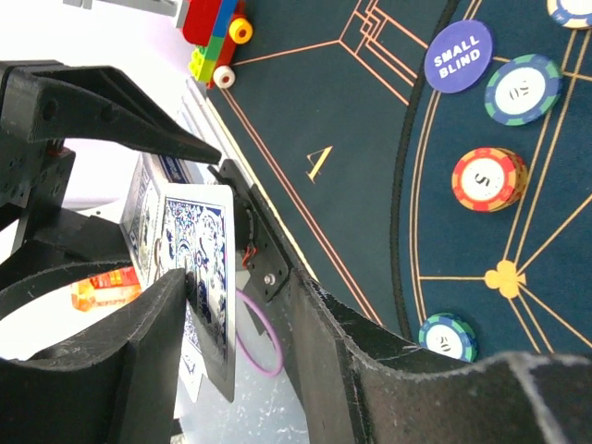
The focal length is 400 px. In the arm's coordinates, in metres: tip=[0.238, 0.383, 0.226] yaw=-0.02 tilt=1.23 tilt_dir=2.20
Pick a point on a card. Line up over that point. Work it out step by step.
Card: pixel (198, 251)
Where the gripper would land: (516, 274)
Offset right in the image ≈ 0.002 m
Offset up in the image ≈ 0.017 m
Image right, in the arm's axes = (cos(yaw), sin(yaw)) = (cos(-0.02), sin(-0.02)) = (1.000, -0.020)
Image up, in the arm's axes = (-sin(yaw), cos(yaw)) = (0.020, 1.000)
Move = offset right * image right + offset up * image up = 0.002 * (1.000, -0.020) + 0.017 * (0.020, 1.000) = (0.002, 0.017) m
New position = tip + move = (0.238, 0.383) + (0.002, 0.017) = (0.240, 0.400) m
Distance to move = sqrt(0.002^2 + 0.017^2) = 0.017 m
Already lined up (within 0.02 m)? 0.017 < 0.02, so yes
